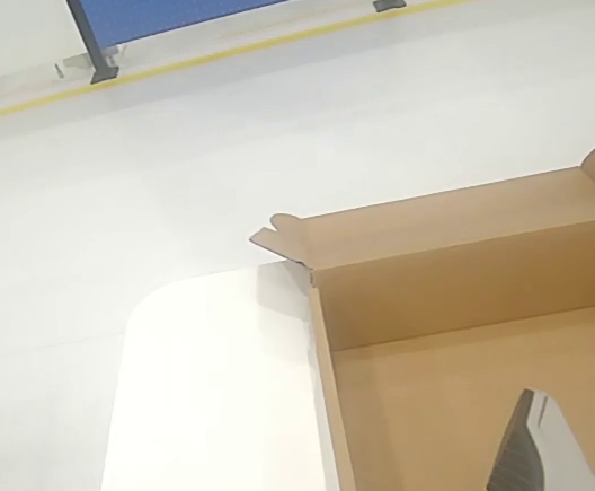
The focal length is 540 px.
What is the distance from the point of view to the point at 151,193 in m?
2.130

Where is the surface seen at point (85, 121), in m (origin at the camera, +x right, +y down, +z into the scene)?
(-1.053, -0.610, 2.776)

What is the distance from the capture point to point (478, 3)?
2904 millimetres

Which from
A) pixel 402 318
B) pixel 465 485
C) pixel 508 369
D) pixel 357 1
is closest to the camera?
pixel 465 485

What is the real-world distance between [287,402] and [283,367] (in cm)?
3.4

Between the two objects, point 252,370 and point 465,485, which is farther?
point 252,370

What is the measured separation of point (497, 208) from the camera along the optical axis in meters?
0.453

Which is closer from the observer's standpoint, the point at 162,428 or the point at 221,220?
the point at 162,428

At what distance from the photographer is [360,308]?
15.62 inches

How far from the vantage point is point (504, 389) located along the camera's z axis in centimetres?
36.0

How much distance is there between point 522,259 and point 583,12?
105.52 inches

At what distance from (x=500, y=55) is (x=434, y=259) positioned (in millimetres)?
2315

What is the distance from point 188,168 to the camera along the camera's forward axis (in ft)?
7.274

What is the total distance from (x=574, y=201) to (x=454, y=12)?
2718mm

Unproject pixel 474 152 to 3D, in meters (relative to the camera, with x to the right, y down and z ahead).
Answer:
(0.592, -0.300, 1.949)

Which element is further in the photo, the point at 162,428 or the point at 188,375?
the point at 188,375

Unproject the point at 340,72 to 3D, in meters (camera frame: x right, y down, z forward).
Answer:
(0.186, -0.743, 2.602)

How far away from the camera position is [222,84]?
2766mm

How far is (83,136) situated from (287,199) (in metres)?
1.263

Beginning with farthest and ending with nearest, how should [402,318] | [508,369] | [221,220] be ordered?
1. [221,220]
2. [402,318]
3. [508,369]

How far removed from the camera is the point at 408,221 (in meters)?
0.458

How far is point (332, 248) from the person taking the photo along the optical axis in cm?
42.8

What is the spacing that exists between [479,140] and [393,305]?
1.736 metres
